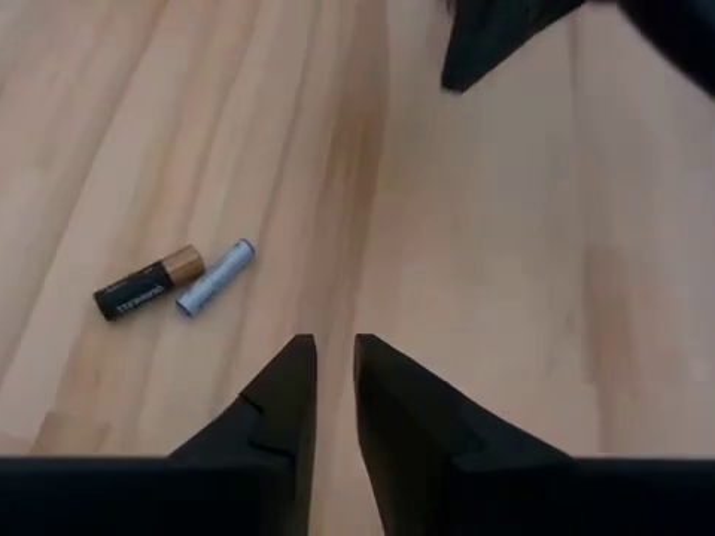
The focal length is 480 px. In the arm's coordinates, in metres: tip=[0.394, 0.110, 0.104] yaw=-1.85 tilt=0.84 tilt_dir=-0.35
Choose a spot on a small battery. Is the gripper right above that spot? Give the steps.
Small battery: pixel (212, 283)
Spot straight below the gripper: (295, 432)
Error right in the picture ~ -0.037 m
Error up in the picture ~ 0.061 m
Picture right, in the arm's axes = (cos(yaw), sin(yaw)) = (cos(-1.85), sin(-1.85)) = (-0.276, -0.961)
Picture up, in the arm's axes = (-sin(yaw), cos(yaw)) = (0.961, -0.276)
Move = error right * picture right + error up * picture up = -0.037 * (-0.276, -0.961) + 0.061 * (0.961, -0.276) = (0.069, 0.019) m
New position = tip + move = (0.394, 0.110) + (0.069, 0.019) = (0.463, 0.129) m
Distance to move = sqrt(0.069**2 + 0.019**2) = 0.072 m
Lined up (within 0.02 m)? 0.072 >= 0.02, so no
